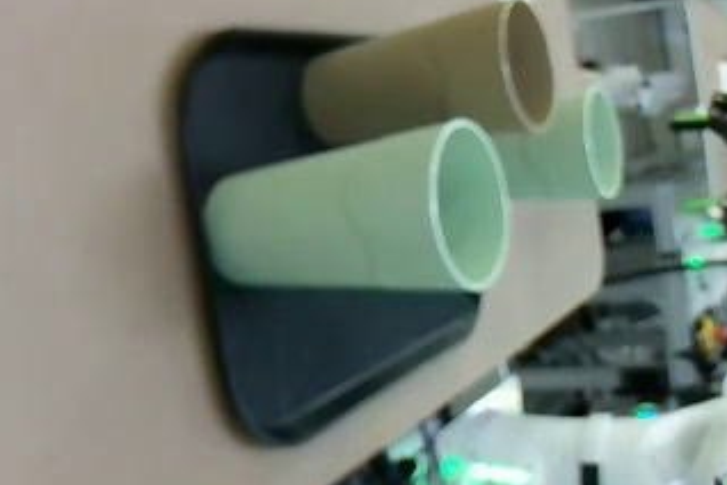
Operator: Could you tell me the width of the cups (mm)?
Robot: 75 mm wide.
Operator: How long is the cups physically (mm)?
Robot: Maybe 171 mm.
Operator: Give me the range from the camera to the cups. (in mm)
Robot: About 411 mm from the camera.
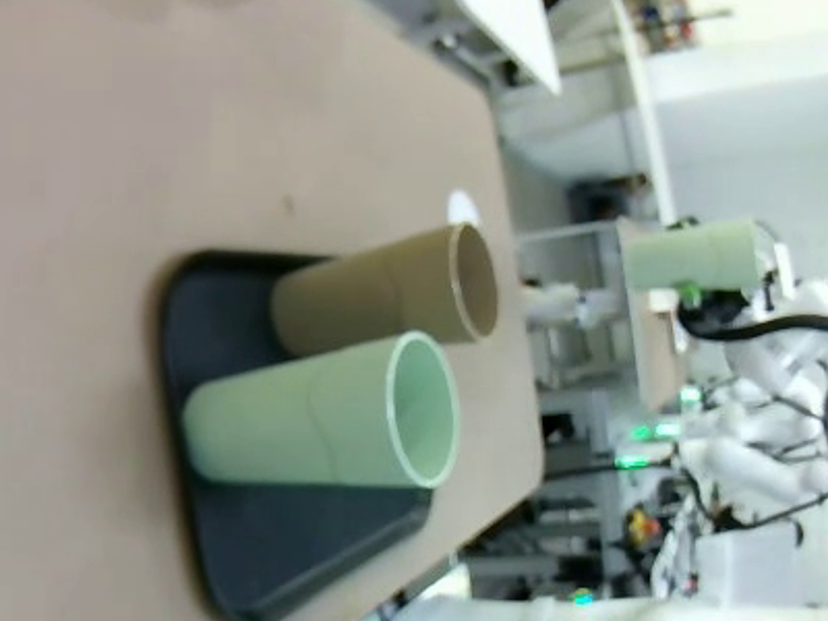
Operator: Give me the range from the camera to the cups. (in mm)
Robot: About 407 mm from the camera.
